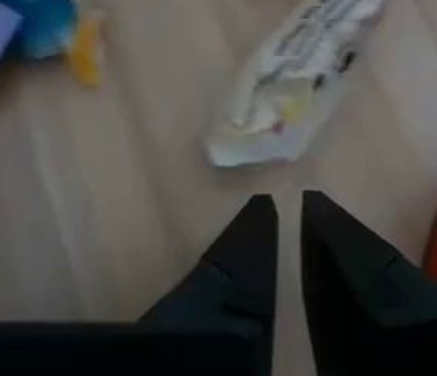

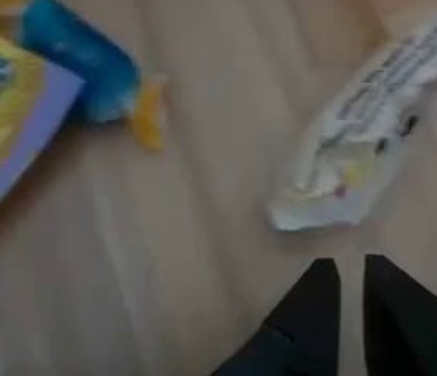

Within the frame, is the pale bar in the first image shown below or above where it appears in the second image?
above
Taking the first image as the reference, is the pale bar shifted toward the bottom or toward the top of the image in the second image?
toward the bottom
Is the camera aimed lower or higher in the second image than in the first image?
higher
